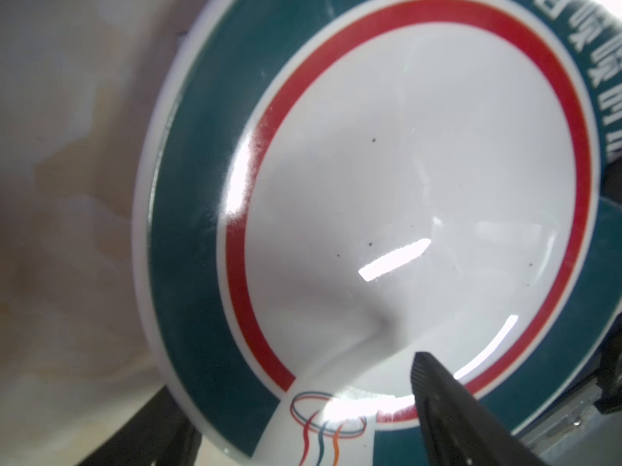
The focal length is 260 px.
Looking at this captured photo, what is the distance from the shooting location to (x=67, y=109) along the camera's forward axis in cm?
6.1

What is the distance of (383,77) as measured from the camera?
0.230 feet

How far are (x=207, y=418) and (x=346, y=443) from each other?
0.060 metres

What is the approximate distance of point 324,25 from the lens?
0.059 meters

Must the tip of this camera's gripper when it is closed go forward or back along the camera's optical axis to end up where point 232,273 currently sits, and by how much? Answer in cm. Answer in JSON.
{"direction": "back", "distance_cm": 2.0}

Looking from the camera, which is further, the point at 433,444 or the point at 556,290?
the point at 556,290

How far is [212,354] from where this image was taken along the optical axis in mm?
76

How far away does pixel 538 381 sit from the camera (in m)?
0.128

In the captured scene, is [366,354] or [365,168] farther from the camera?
[366,354]

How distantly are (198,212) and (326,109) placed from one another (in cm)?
4.2

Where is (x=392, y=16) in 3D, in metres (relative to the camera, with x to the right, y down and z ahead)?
(0.020, -0.051, 0.063)

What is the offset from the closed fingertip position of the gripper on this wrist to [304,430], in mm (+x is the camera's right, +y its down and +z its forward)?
(-1, 20, 2)

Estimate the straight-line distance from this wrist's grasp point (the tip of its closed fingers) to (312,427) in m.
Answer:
0.020

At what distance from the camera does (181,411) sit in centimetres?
7.4

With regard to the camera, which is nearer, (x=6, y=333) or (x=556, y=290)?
(x=6, y=333)

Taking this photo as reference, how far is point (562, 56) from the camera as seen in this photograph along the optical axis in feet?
0.264

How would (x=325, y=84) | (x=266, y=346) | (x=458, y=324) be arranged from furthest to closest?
(x=458, y=324) → (x=266, y=346) → (x=325, y=84)

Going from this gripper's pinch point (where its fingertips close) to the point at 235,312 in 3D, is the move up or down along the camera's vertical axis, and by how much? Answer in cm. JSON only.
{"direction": "up", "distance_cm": 2.5}

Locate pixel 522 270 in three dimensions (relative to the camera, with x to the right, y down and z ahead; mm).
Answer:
(90, 15, 112)

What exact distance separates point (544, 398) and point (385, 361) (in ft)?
0.296

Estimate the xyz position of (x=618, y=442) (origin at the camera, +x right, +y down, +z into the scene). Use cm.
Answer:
(33.2, 21.1, 29.2)

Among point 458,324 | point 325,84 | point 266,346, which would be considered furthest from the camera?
point 458,324

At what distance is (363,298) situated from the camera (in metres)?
0.095

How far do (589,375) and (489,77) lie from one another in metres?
0.260

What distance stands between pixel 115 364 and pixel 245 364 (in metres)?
0.045

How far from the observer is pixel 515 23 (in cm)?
7.4

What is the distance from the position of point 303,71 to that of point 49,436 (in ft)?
0.448
